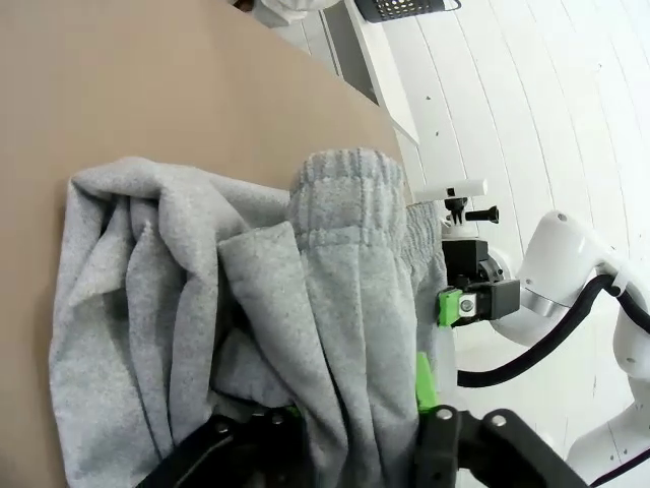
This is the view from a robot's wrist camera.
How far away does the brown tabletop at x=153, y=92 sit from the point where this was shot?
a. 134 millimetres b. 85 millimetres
a
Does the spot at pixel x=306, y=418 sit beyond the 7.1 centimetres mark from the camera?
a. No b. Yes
b
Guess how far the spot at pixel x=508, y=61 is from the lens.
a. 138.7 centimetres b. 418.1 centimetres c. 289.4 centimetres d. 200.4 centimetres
a
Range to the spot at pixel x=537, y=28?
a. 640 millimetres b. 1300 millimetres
b
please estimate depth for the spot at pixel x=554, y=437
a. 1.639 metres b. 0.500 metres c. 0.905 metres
a
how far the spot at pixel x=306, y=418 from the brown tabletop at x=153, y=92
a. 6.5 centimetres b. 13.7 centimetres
b
